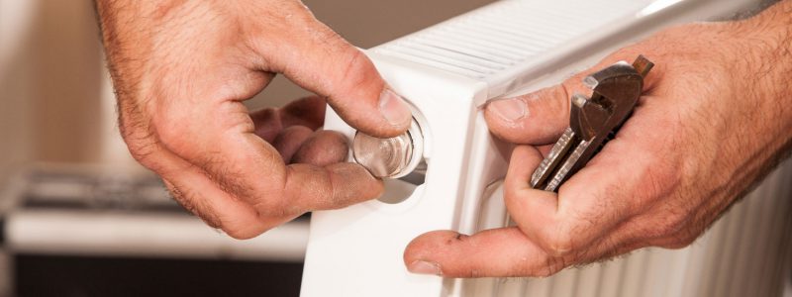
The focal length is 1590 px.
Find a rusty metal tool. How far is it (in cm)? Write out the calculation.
Pixel: (593, 121)
Edges: (541, 188), (643, 55)
Size in the image = sqrt((643 - 541)^2 + (188 - 55)^2) = 168 px
Physical size ≈ 6.8 cm
Depth = focal length * physical size / size in the image = 1590 * 6.8 / 168 = 64.4 cm
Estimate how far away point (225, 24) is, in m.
0.661
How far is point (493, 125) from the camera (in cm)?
65.7
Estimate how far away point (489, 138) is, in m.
0.665
